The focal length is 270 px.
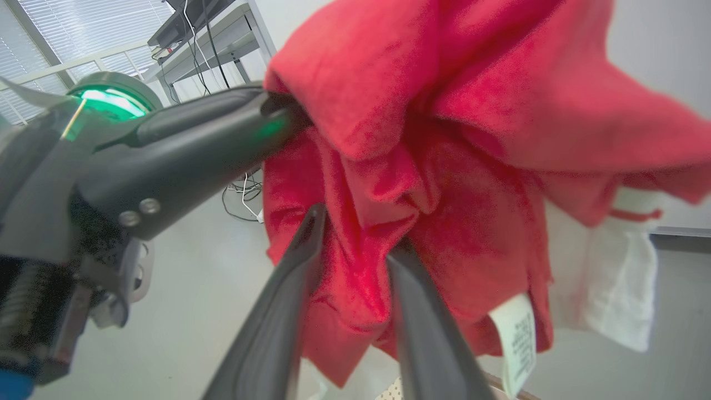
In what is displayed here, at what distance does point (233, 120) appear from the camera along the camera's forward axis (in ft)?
0.27

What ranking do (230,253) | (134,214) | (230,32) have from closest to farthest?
(134,214)
(230,32)
(230,253)

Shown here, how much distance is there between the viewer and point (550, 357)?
1.526 ft

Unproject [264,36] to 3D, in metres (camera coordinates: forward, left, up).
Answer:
(0.703, 0.230, 0.423)

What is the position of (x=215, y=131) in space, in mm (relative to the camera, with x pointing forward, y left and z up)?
(79, 40, 20)

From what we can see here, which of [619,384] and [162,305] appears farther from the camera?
[162,305]

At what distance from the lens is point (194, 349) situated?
77.1cm

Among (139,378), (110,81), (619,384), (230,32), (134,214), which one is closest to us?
(134,214)

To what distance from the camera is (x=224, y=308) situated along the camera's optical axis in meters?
0.87

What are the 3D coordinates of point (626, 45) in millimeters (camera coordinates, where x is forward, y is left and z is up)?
(378, -411, 229)

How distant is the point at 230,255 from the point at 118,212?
46.09 inches

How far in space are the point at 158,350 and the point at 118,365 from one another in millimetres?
160

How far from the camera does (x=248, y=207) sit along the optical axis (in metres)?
1.47

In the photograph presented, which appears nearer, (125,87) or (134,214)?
(134,214)

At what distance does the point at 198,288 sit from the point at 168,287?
0.20 metres

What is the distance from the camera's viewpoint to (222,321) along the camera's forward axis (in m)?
0.82

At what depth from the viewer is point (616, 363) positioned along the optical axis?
1.380 ft

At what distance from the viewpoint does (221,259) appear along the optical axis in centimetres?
112.9

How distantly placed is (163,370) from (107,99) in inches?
36.67

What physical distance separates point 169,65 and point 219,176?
143.4 cm

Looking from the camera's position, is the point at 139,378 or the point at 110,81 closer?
the point at 110,81

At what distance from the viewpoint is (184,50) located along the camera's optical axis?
41.05 inches

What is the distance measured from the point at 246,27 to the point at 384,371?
1.04m
